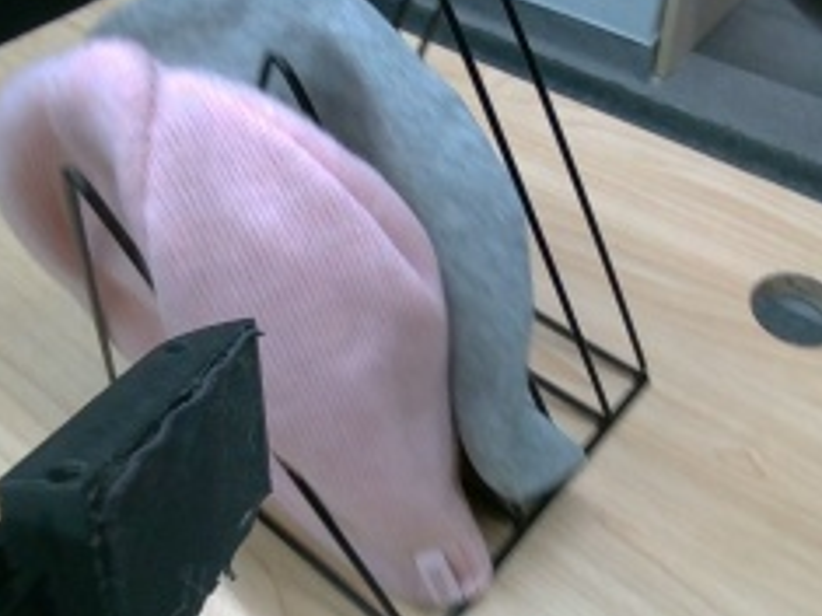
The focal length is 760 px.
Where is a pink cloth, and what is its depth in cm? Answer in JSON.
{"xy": [278, 236], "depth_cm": 18.1}
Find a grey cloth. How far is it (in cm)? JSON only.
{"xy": [232, 19], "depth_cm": 23.4}
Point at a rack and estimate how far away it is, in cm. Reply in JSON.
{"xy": [585, 397], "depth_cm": 35.0}
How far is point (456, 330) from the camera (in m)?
0.22
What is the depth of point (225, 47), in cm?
23.6
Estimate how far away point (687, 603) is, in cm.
29.1
